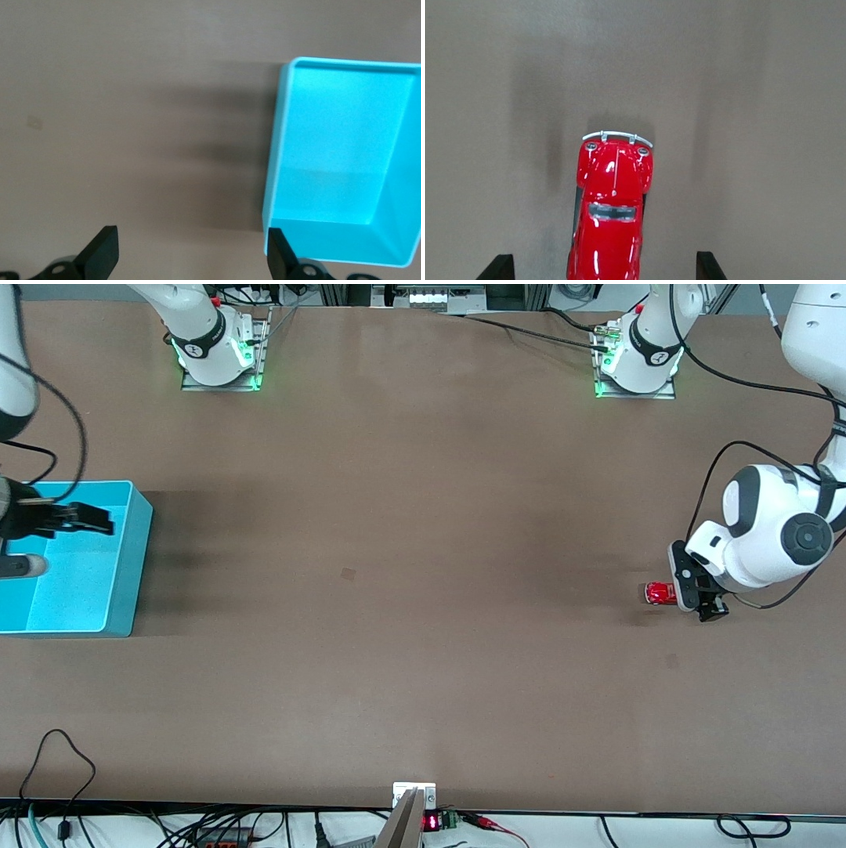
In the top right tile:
How far would the fingers have to move in a straight line to touch the toy at (608, 222)? Give it in centimeters. Reply in plain English. Estimated at 1.9 centimeters.
